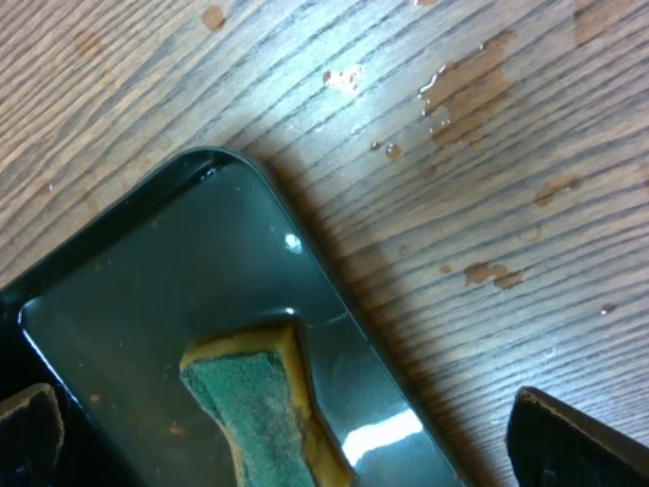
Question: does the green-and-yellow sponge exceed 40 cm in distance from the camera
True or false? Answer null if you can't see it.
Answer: false

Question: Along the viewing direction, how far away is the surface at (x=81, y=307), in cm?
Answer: 23.7

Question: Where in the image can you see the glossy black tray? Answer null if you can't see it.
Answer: (x=114, y=272)

